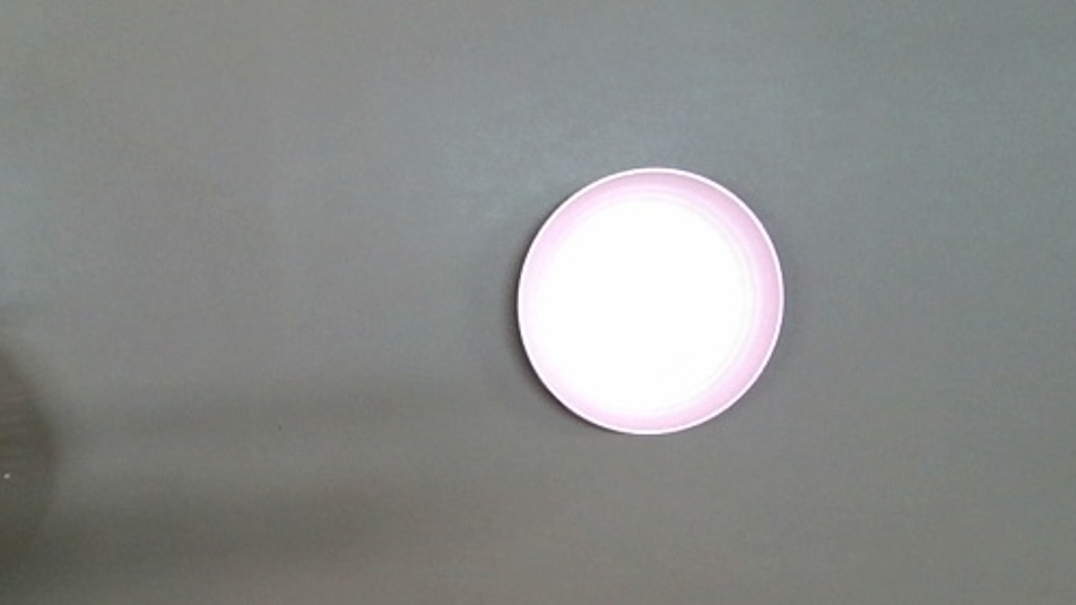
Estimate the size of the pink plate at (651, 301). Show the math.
Actual size ≈ 19.9 cm
Edges: (554, 397), (745, 206)
Apparent size = sqrt((745 - 554)^2 + (397 - 206)^2) = 270 px
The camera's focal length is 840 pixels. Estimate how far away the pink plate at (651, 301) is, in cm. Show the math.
Depth = focal length * actual size / apparent size = 840 * 19.9 / 270 = 61.9 cm
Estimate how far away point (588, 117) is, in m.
0.62
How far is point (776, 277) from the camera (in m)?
0.62
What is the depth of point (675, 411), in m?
0.64
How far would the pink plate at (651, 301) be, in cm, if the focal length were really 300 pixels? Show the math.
Depth = focal length * actual size / apparent size = 300 * 19.9 / 270 = 22.1 cm
